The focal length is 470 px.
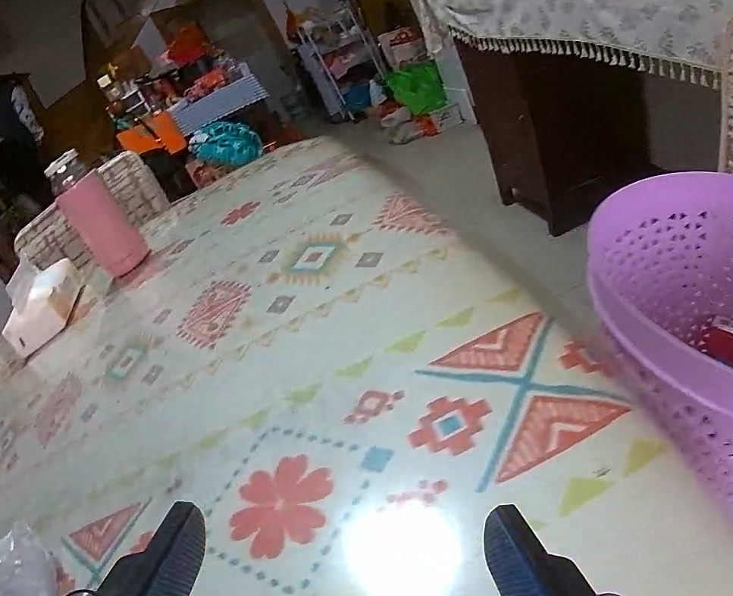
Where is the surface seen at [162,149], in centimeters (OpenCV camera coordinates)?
(-121.4, -95.5, 256.7)

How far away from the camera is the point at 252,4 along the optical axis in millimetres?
4092

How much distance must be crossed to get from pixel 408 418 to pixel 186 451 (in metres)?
0.135

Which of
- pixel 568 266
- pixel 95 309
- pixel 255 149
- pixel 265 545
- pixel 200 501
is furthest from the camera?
pixel 255 149

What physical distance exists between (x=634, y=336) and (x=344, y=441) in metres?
0.143

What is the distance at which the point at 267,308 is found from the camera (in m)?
0.337

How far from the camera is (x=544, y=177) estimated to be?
1477mm

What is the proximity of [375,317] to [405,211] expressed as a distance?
13.5 centimetres

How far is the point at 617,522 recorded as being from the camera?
0.442 ft

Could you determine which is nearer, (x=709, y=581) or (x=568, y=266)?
(x=709, y=581)

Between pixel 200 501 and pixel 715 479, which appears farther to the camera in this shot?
pixel 200 501

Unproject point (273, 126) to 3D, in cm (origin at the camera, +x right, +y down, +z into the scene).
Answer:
(-61.7, -120.4, 302.4)

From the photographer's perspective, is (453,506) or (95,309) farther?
(95,309)

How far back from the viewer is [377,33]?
3.520 m

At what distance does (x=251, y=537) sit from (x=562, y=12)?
122.0 centimetres

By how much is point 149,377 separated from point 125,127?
274.4 centimetres

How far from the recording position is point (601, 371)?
19.1 cm

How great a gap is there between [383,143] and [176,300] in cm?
292.3

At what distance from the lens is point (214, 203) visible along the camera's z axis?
633 mm

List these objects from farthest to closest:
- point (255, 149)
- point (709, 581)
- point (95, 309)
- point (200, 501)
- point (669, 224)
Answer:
point (255, 149) → point (95, 309) → point (669, 224) → point (200, 501) → point (709, 581)

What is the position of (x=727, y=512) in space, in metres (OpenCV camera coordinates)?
(0.136, 0.070, 0.119)

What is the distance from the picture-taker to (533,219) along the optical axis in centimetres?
173.5

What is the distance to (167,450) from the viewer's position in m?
0.253
